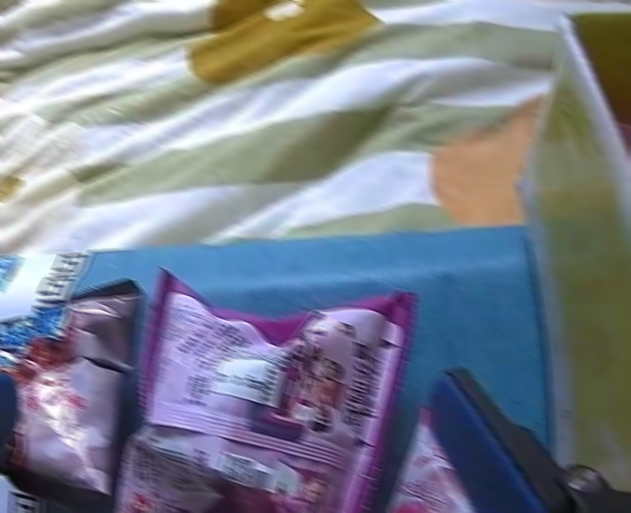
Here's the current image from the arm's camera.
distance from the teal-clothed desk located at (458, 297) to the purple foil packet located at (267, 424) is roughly 12.1 cm
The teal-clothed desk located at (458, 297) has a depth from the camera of 23.7 cm.
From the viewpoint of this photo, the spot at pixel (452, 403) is 11.4 cm away.
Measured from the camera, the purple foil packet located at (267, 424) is 16.1 cm away.
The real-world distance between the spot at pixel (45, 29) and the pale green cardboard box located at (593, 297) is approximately 86.8 cm.
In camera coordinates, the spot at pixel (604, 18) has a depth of 14.6 cm.
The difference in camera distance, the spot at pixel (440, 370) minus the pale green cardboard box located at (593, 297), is 7.1 cm.
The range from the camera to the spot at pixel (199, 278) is 26.4 cm.
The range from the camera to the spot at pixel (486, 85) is 49.9 cm.
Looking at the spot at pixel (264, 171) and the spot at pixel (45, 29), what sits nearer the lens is the spot at pixel (264, 171).
